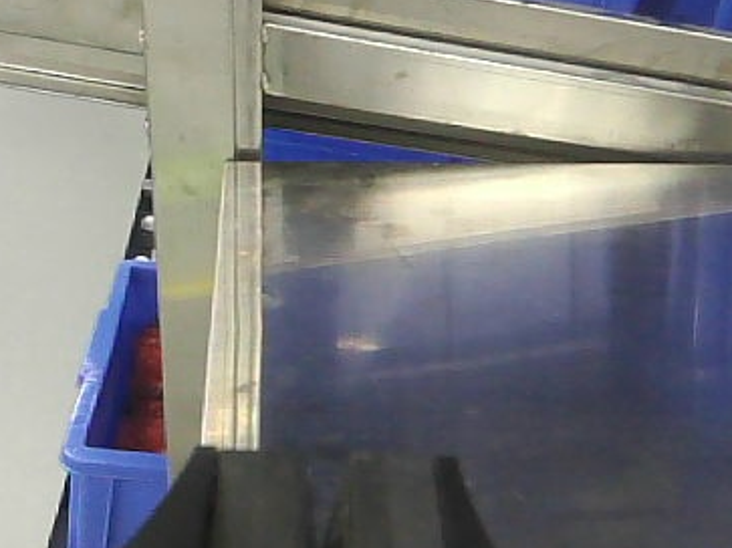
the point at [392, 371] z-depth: 0.372 m
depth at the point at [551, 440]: 0.338 m
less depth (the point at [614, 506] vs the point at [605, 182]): the point at [614, 506]
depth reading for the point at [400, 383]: 0.364 m
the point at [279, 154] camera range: 0.587 m
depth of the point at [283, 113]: 0.575 m
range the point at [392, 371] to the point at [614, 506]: 0.096 m
